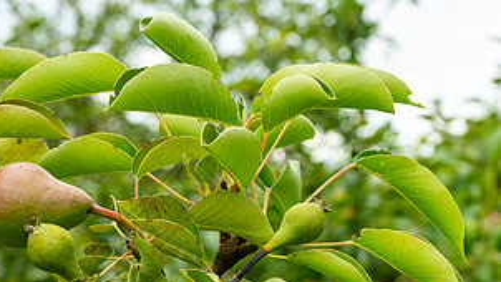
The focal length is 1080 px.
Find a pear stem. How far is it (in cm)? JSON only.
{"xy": [115, 218], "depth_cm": 52.3}
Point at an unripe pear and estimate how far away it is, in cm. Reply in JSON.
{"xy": [25, 201], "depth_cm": 50.0}
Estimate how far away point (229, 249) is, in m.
0.568
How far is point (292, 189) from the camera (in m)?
0.617
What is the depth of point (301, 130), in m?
0.578
